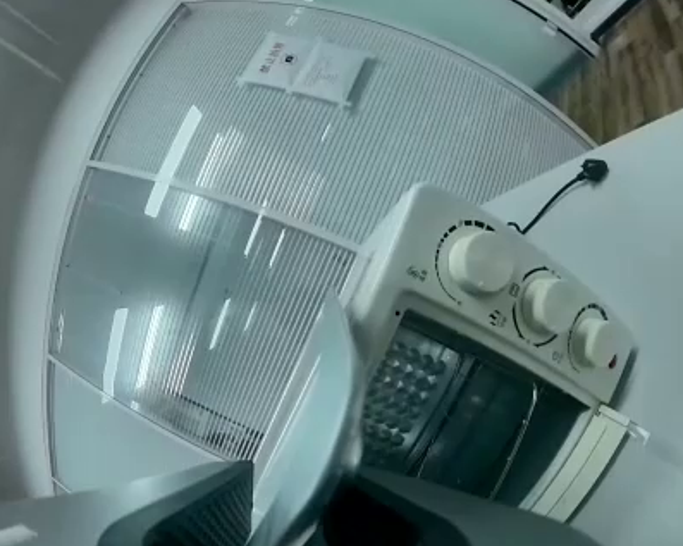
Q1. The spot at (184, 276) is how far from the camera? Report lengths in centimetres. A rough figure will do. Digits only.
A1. 92

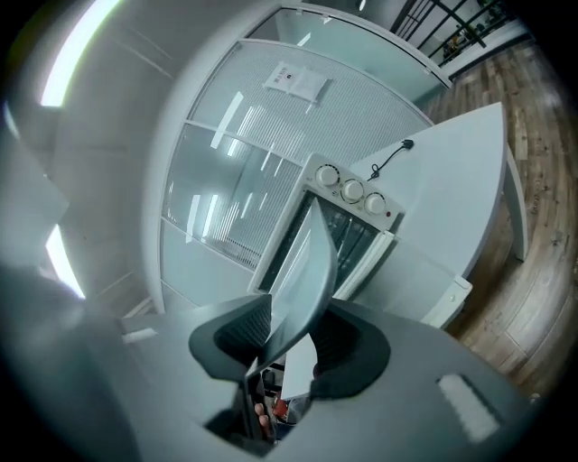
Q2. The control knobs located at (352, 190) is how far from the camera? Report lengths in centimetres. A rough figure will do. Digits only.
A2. 26

